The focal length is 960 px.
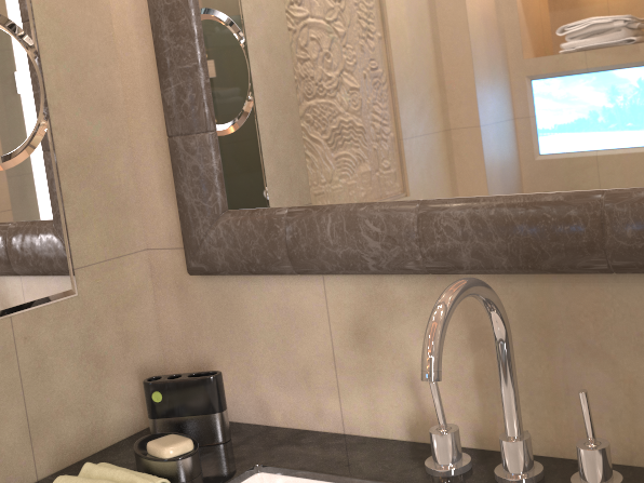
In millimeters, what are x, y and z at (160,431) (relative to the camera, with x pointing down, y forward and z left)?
(284, 1474, 242)

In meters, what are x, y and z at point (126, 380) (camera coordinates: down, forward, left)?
(0.22, 1.56, 0.31)

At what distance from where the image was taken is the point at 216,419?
1456mm

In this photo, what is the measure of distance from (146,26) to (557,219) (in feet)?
2.44

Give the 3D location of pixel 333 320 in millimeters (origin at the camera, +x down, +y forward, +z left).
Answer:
(114, 1401, -17)

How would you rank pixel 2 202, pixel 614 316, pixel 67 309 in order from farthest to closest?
pixel 67 309 → pixel 2 202 → pixel 614 316

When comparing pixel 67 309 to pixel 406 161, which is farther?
pixel 67 309

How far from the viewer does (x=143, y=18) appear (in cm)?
151

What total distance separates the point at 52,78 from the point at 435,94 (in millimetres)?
607

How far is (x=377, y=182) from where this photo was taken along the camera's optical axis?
129 cm

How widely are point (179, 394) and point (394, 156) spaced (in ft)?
1.63

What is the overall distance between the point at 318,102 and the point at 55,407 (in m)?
0.60

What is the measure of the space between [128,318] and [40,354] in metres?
0.17

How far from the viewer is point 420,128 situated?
1.23 metres

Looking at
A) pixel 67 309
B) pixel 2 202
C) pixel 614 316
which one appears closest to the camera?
pixel 614 316

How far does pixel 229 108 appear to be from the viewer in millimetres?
1414

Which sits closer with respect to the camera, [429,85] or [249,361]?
[429,85]

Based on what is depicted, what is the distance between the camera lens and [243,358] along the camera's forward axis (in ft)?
4.99

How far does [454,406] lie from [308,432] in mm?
254

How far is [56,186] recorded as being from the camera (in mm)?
1454

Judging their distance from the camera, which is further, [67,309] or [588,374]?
[67,309]

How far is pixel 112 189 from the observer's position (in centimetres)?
155

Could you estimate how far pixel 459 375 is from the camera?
1293 mm
